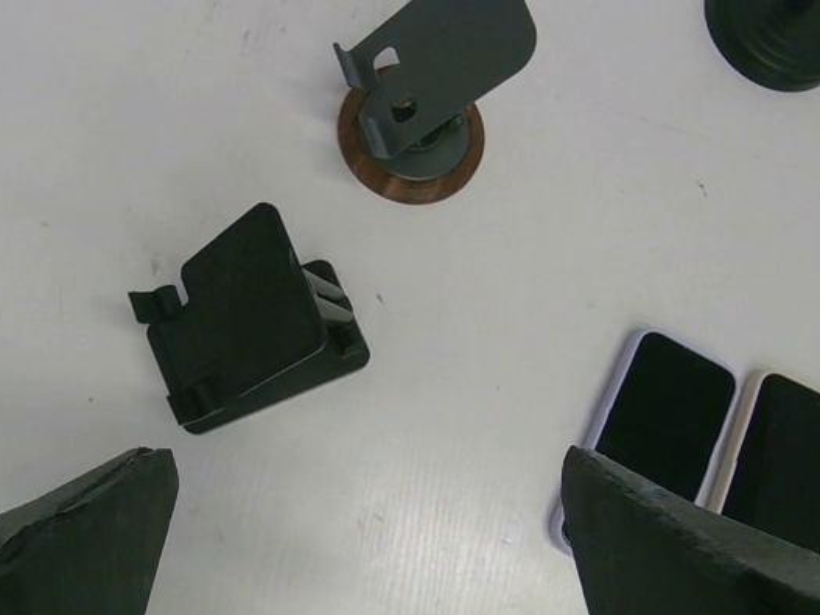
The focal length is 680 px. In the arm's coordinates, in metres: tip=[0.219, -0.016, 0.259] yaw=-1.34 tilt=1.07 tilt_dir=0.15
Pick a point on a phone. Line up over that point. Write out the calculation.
Phone: pixel (791, 435)
Going straight down, the gripper lands at: (309, 491)
Offset right in the picture ~ 0.300 m
Offset up in the picture ~ 0.035 m
Picture right, in the arm's axes = (cos(yaw), sin(yaw)) = (cos(-1.34), sin(-1.34)) = (0.229, -0.973)
Picture up, in the arm's axes = (-sin(yaw), cos(yaw)) = (0.973, 0.229)
Move = offset right * picture right + offset up * picture up = 0.300 * (0.229, -0.973) + 0.035 * (0.973, 0.229) = (0.103, -0.284) m
New position = tip + move = (0.219, -0.016) + (0.103, -0.284) = (0.322, -0.300) m
Length of the move = sqrt(0.103**2 + (-0.284)**2) = 0.302 m
Already lined up (within 0.02 m)? 0.302 >= 0.02, so no
